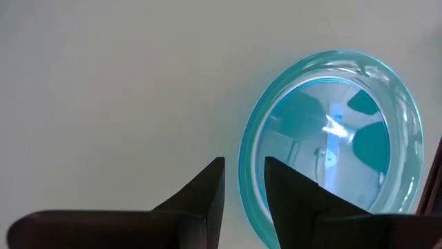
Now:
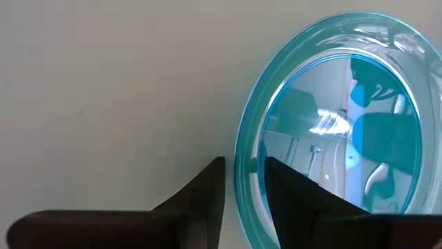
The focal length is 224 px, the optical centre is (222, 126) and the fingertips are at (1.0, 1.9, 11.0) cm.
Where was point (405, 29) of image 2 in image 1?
[373, 63]
